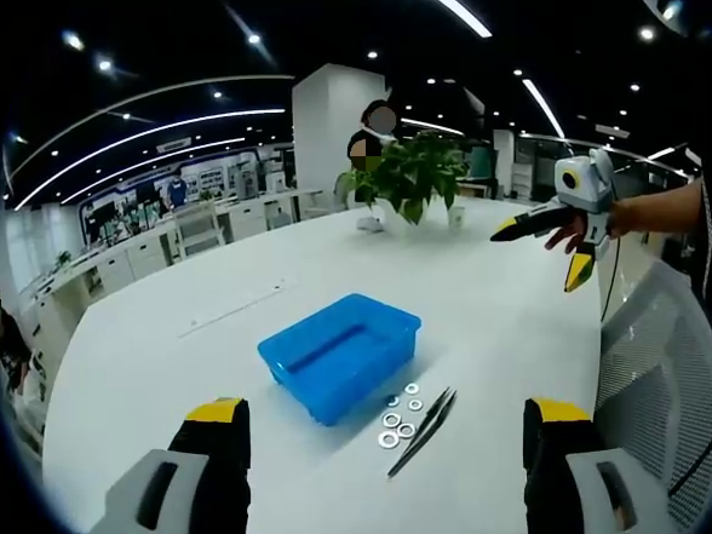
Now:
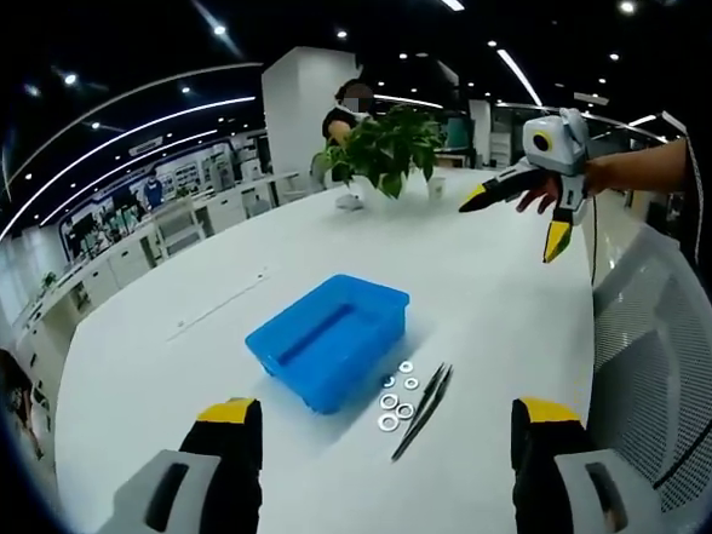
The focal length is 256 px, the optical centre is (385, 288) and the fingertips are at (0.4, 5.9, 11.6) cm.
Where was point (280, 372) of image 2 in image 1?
[288, 381]
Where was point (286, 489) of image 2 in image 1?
[282, 494]
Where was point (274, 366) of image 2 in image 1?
[282, 374]
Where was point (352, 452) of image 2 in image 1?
[352, 465]
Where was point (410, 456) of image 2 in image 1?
[408, 473]
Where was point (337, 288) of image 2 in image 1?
[351, 307]
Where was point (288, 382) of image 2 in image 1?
[295, 391]
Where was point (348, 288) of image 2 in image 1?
[362, 308]
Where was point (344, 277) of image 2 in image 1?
[359, 297]
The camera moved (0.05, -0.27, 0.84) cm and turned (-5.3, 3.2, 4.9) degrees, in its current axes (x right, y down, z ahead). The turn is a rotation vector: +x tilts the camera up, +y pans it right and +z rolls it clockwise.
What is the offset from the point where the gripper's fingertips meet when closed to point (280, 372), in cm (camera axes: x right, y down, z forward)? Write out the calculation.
Same point in image 1: (288, 381)
Lens distortion: small
With the camera's turn undone = (288, 381) rotated by (5.3, -3.2, -4.9) degrees = (282, 365)
Shift in y = 365 - 372 = -7 px, too small to triangulate
Estimated depth: about 21.6 cm
Right of the camera: about -9.8 cm
Down from the camera: about 7.8 cm
From the fingertips = (right, down, depth) - fingertips = (-9.8, 7.8, 21.6) - (0.4, 5.9, 11.6) = (-10.2, 1.9, 10.0) cm
Is that point where the fingertips would close? no
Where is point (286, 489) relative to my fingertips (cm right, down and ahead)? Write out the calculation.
Same point in image 1: (282, 494)
Lens distortion: too large to triangulate
Estimated depth: about 15.9 cm
Right of the camera: about -8.6 cm
Down from the camera: about 17.6 cm
From the fingertips = (right, down, depth) - fingertips = (-8.6, 17.6, 15.9) - (0.4, 5.9, 11.6) = (-9.0, 11.7, 4.3) cm
Is that point where the fingertips would close? no
